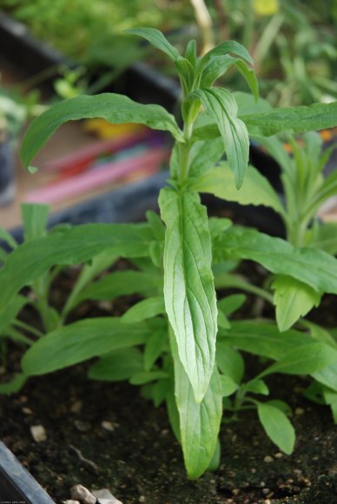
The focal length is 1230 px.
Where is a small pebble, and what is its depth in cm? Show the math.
Position in the image: (105, 497)
Endpoints: (92, 491), (122, 503)
Size in pixels = sqrt((122 - 92)^2 + (503 - 491)^2) = 32 px
Real size ≈ 1.4 cm
Depth = focal length * real size / size in pixels = 1230 * 1.4 / 32 = 53.8 cm
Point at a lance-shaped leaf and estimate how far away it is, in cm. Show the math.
Position in the image: (190, 285)
Endpoints: (180, 193), (201, 400)
Size in pixels = sqrt((201 - 180)^2 + (400 - 193)^2) = 208 px
Real size ≈ 8.2 cm
Depth = focal length * real size / size in pixels = 1230 * 8.2 / 208 = 48.5 cm
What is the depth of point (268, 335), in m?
0.56
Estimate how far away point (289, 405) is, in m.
0.59
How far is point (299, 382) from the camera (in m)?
0.60
